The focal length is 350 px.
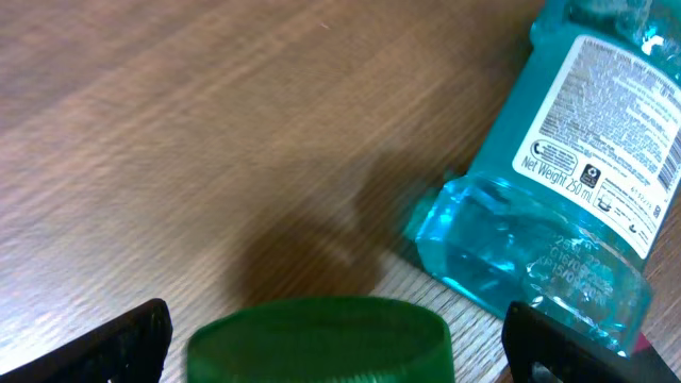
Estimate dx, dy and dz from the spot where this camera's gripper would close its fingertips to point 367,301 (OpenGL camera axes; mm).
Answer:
(11, -5, -29)

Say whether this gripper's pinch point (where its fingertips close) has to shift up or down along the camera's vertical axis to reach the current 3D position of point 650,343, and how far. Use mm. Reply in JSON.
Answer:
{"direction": "down", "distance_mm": 31}

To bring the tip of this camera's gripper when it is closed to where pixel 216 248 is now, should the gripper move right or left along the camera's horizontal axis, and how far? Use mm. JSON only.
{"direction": "left", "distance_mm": 43}

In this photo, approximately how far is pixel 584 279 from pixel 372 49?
0.11 metres

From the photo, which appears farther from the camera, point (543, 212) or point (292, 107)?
point (292, 107)

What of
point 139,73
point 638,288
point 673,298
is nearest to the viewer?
point 638,288

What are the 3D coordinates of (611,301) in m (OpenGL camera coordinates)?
(0.079, -0.032, -0.098)

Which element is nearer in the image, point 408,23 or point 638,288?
point 638,288

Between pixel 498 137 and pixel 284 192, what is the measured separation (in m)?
0.08

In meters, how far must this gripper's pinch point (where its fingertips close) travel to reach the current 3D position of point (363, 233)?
0.04

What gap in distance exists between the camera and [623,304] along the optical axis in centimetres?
9.9

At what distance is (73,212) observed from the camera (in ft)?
0.38

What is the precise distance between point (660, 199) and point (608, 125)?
0.099 feet

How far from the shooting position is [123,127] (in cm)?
12.2

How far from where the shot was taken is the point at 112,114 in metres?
0.12

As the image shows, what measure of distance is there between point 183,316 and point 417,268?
0.09m

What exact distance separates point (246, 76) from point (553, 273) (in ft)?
0.40

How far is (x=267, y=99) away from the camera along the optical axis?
0.13 m

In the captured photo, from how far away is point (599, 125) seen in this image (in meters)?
0.11

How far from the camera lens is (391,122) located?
0.456 feet

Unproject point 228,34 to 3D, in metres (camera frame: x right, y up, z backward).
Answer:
(-0.042, 0.060, -0.131)

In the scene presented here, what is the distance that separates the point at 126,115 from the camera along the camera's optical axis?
122mm

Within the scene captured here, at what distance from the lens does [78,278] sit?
0.12m

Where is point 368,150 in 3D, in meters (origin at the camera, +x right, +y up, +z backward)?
(0.012, 0.016, -0.136)

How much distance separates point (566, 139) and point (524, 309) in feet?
0.19

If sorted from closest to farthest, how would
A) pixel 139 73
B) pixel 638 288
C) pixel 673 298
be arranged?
1. pixel 638 288
2. pixel 139 73
3. pixel 673 298

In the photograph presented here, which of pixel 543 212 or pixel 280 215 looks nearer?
pixel 543 212
